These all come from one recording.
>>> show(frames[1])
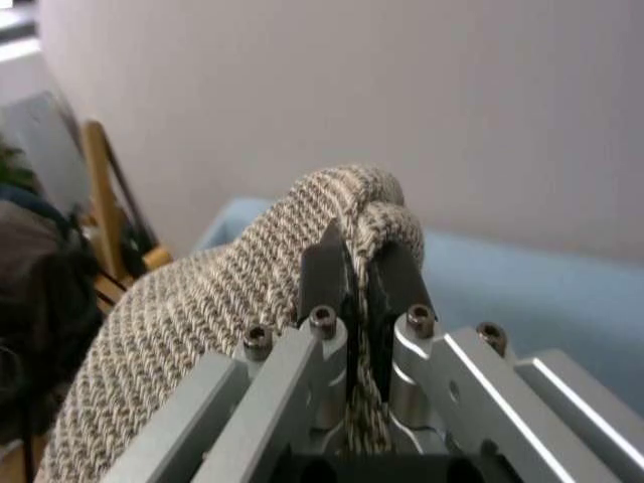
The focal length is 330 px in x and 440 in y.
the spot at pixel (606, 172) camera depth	18.7 inches.
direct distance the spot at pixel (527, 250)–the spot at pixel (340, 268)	22.7 inches.
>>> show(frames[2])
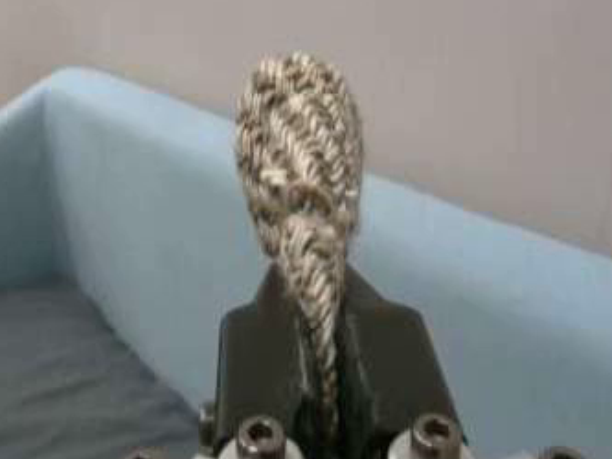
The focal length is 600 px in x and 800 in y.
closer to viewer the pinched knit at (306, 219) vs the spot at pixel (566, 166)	The pinched knit at (306, 219).
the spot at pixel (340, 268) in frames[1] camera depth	4.4 inches.
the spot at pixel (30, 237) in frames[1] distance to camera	56.9 inches.
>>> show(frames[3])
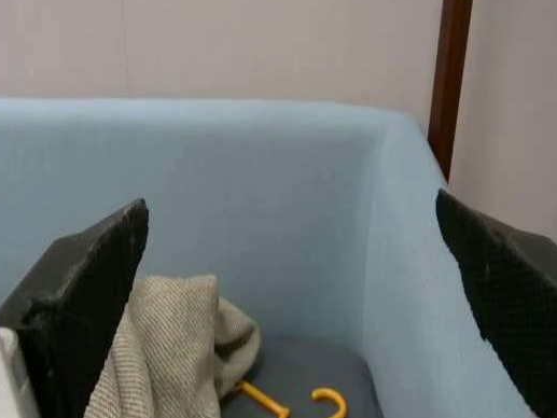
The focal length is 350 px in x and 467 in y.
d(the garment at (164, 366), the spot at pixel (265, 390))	8.3 inches.
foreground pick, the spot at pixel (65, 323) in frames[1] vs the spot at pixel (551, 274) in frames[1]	The spot at pixel (551, 274) in frames[1].
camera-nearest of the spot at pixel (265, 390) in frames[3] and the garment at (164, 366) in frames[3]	The garment at (164, 366) in frames[3].
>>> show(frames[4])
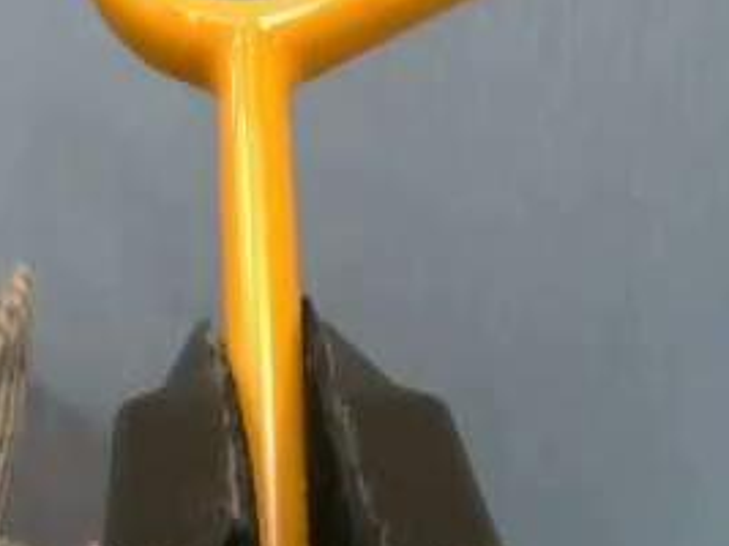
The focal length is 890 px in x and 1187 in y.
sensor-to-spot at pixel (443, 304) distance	18.6 inches.
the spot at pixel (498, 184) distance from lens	18.0 inches.
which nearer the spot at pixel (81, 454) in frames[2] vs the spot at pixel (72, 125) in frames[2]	The spot at pixel (81, 454) in frames[2].
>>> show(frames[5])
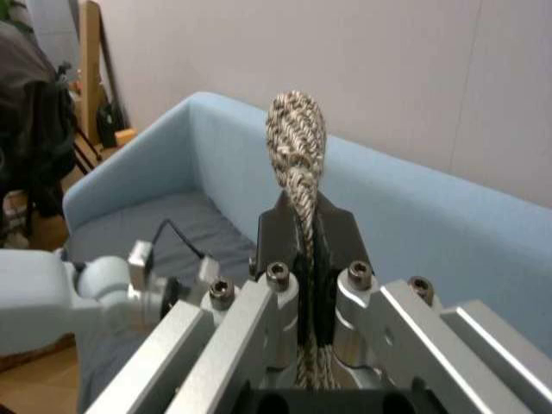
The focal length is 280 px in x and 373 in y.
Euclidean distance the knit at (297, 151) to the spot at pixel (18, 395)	60.0 inches.
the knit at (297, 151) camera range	4.9 inches.
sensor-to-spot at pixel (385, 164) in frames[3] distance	26.1 inches.
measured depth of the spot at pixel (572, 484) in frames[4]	18.7 inches.
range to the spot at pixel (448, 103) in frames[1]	24.3 inches.
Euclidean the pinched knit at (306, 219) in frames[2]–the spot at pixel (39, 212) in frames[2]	53.8 inches.
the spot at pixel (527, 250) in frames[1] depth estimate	22.2 inches.
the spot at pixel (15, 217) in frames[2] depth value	51.6 inches.
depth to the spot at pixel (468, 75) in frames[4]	17.7 inches.
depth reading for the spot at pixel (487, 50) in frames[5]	20.7 inches.
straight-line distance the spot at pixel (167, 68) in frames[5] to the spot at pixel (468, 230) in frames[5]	75.6 inches.
